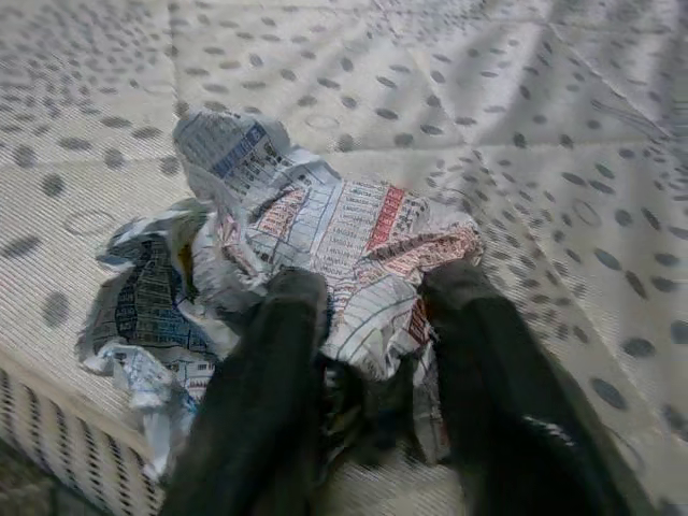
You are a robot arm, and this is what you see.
Prompt: If I'm looking through this camera, how far away is the surface at x=648, y=361?
Response: 107 mm

Prompt: The surface at x=548, y=86 and the surface at x=67, y=384: which one is nearer to the camera?
Response: the surface at x=67, y=384

Prompt: What's the distance from my viewpoint to the surface at x=227, y=44?
Response: 182 mm

